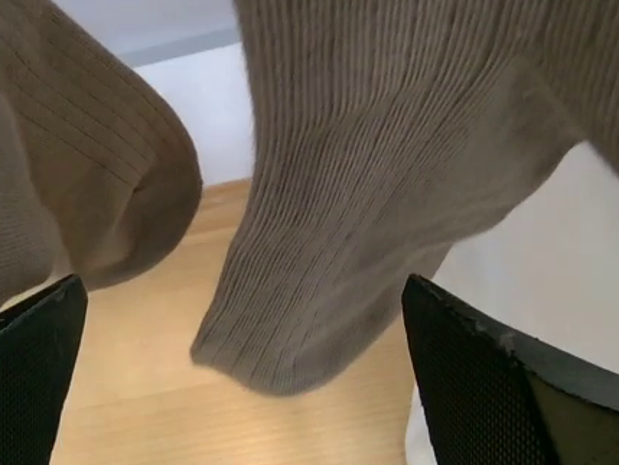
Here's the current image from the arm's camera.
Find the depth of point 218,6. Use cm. Its depth is about 44.7cm.
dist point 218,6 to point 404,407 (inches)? Around 13.1in.
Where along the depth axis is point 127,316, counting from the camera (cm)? Close to 33.5cm.
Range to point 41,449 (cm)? Around 12.2cm.
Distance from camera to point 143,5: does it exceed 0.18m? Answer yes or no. yes
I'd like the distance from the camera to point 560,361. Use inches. That's 3.9in.
